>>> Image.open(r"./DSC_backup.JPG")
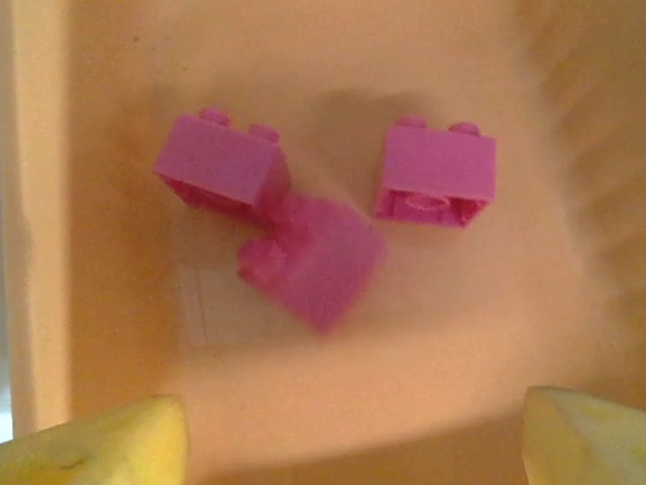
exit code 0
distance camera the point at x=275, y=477 6.2 inches.
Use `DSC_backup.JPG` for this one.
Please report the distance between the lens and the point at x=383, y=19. 7.5 inches.
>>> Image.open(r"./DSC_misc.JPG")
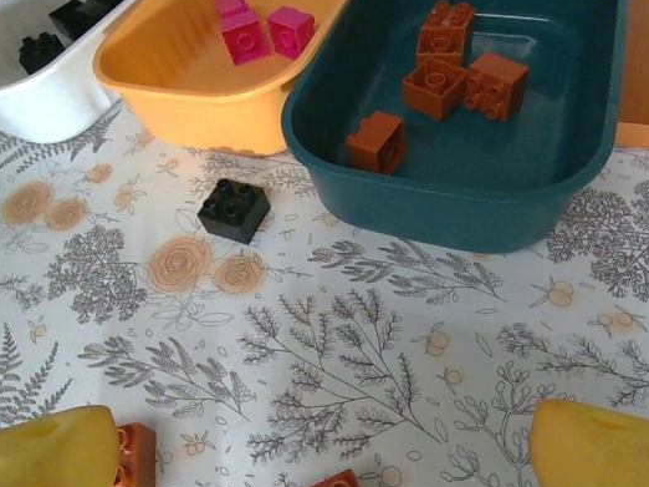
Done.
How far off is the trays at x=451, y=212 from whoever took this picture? 9.1 inches.
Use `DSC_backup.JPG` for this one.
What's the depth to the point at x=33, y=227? 4.6 inches.
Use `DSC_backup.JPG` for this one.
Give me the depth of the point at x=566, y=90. 6.6 inches.
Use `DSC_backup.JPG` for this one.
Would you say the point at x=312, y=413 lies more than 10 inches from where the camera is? Nope.
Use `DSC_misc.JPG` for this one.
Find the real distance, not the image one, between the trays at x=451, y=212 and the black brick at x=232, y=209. 5.1 inches.
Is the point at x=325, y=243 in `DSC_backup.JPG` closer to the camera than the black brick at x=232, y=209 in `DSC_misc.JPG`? Yep.
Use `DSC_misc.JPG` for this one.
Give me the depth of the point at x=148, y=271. 11.8 inches.
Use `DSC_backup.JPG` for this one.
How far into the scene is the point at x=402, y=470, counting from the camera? 6.3 inches.
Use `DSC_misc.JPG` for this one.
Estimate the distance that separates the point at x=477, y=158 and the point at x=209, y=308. 7.4 inches.
